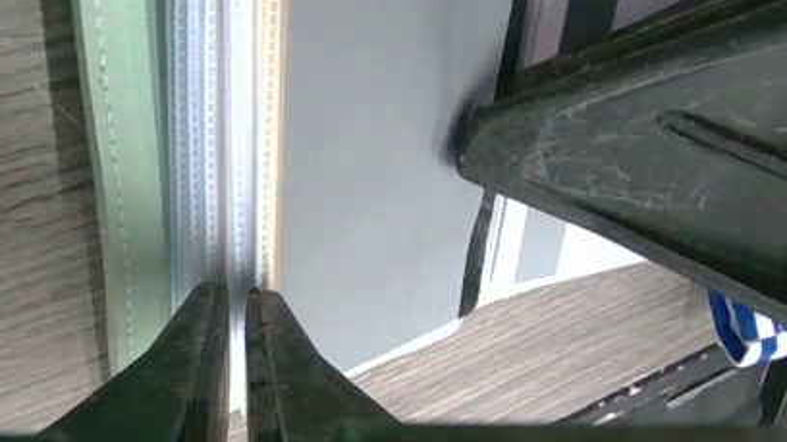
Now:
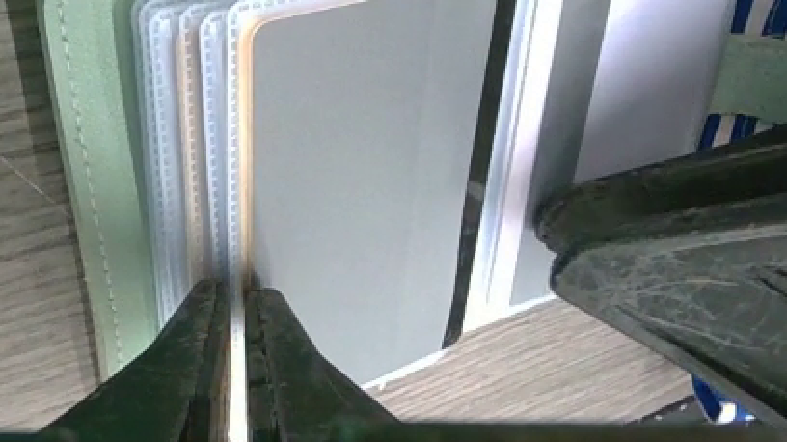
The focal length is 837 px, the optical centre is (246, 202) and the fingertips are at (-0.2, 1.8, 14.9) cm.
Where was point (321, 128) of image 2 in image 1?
[351, 81]
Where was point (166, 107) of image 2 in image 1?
[193, 54]
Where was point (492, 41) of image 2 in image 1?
out of view
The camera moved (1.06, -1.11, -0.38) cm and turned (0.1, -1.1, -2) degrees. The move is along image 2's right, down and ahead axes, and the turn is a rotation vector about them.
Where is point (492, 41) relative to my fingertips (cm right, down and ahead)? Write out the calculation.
Match in image 1: out of view, so can't triangulate
Depth by eye ~ 15.5 cm
Right of the camera = (x - centre x) * depth / focal length = (492 - 246) * 15.5 / 837 = 4.6 cm
Down from the camera = (y - centre y) * depth / focal length = (41 - 202) * 15.5 / 837 = -3.0 cm
From the fingertips = (right, down, depth) - fingertips = (4.6, -3.0, 15.5) - (-0.2, 1.8, 14.9) = (4.8, -4.8, 0.6) cm
Between the fingers? no
